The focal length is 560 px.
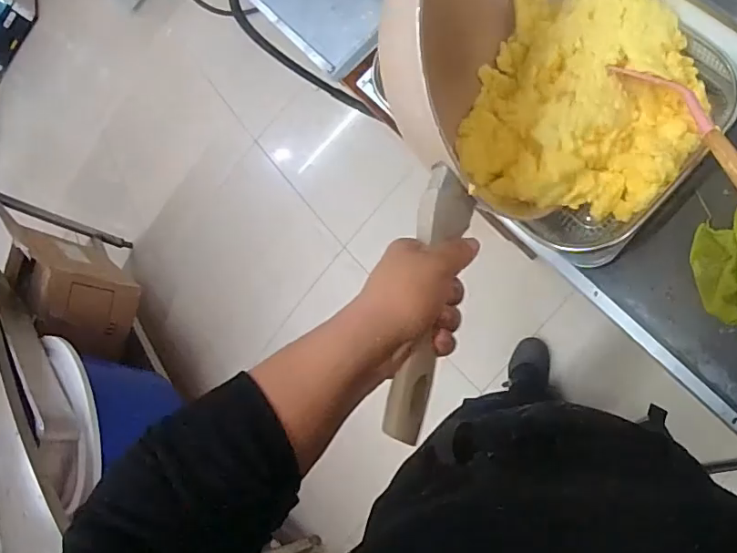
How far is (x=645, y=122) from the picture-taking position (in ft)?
1.591

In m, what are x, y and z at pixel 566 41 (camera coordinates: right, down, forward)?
(0.175, -0.226, 0.477)

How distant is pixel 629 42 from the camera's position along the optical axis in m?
0.456

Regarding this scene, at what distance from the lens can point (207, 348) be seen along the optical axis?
69.78 inches

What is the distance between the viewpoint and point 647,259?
50.8cm

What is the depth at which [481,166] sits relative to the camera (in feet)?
1.679

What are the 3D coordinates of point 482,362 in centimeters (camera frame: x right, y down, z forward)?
(29.8, 23.0, 146.3)

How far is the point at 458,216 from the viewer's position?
405 millimetres

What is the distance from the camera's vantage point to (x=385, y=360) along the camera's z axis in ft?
1.114

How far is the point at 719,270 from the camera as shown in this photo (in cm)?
45.0

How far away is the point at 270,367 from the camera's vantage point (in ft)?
1.063

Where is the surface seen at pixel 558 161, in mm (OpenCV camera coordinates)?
(165, -103, 468)
